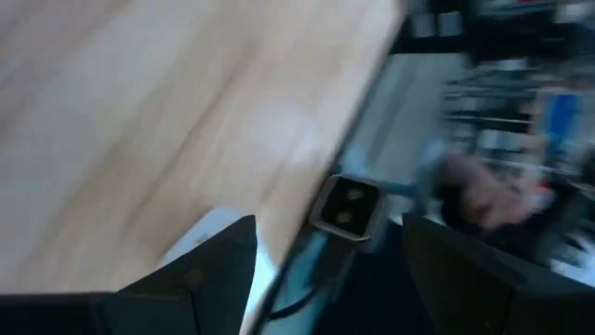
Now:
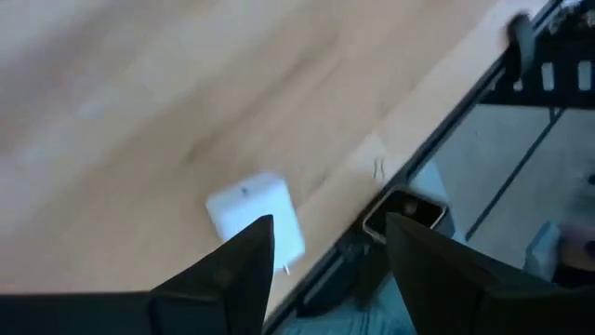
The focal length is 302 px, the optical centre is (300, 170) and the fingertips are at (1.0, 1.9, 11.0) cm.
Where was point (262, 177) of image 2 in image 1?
[213, 214]
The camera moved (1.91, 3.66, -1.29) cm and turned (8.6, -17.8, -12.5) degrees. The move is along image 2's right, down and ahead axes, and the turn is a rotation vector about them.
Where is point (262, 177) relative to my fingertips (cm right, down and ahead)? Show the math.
Same point in image 1: (213, 214)
Lens distortion: small
With the camera's turn undone = (213, 214) rotated by (-8.6, 17.8, 12.5) degrees = (295, 249)
Shift in y = 249 - 177 = 72 px
Pixels from centre = 249 - 170 = 79 px
Depth = (focal length * move down - pixels from centre * move ahead) / shift = (302 * 3.66 - 79 * (-1.29)) / 72 = (1105.32 - (-101.91)) / 72 = 1207.23 / 72 = 16.8 cm
Right of the camera = (x - centre x) * depth / focal length = (262 - 300) * 16.8 / 302 = -2.1 cm
Down from the camera = (y - centre y) * depth / focal length = (177 - 170) * 16.8 / 302 = 0.4 cm
From the fingertips = (right, down, depth) - fingertips = (-2.1, 0.4, 16.8) - (1.0, 1.9, 11.0) = (-3.1, -1.5, 5.8) cm
Is that point where the fingertips would close? no
